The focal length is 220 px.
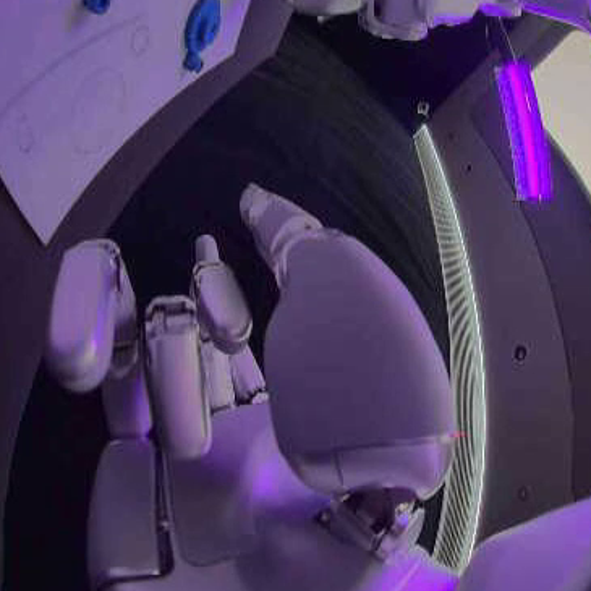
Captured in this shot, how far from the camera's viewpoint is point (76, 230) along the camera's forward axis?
0.491 feet

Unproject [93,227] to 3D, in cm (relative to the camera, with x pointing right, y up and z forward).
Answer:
(-23.4, 6.0, 17.9)

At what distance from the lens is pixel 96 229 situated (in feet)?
0.613

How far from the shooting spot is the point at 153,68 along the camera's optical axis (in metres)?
0.138

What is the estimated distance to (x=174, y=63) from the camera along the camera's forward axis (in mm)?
164

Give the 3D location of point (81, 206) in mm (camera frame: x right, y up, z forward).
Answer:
(-212, 68, 143)

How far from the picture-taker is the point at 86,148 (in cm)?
11.3

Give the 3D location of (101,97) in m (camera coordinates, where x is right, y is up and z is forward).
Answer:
(-0.152, 0.125, 0.099)

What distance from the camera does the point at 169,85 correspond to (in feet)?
0.594

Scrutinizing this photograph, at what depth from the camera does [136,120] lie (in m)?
0.163

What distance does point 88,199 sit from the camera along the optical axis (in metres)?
0.149

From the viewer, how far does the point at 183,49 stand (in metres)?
0.163
